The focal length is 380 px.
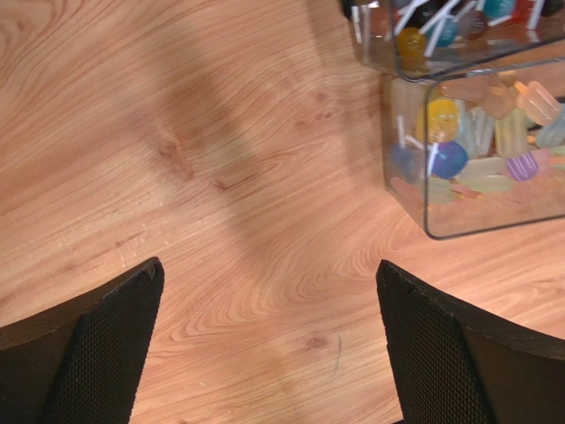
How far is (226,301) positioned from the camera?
26.7 centimetres

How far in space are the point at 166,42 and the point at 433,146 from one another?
0.153m

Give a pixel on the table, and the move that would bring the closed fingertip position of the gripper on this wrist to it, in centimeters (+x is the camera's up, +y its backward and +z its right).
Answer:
(180, 168), offset (4.7, -7.7, -5.5)

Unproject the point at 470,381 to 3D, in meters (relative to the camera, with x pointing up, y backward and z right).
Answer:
(-0.035, -0.079, 0.039)

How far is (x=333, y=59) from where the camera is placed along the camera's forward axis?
0.211 m

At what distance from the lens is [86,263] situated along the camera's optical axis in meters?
0.245

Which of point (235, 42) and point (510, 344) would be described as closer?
point (510, 344)

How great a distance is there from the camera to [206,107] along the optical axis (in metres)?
0.214

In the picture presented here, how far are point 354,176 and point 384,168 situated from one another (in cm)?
1.8

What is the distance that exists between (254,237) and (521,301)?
21.1 cm

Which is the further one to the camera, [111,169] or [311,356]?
[311,356]

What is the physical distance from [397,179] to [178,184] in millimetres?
131

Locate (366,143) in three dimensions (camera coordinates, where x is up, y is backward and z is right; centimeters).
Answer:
(4.1, -23.2, 5.0)

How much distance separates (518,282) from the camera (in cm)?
28.5

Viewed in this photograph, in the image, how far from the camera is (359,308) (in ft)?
0.919

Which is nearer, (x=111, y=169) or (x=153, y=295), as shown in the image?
(x=153, y=295)

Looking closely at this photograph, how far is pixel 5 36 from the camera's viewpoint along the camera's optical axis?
0.190 meters

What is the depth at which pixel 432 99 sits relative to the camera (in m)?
0.206
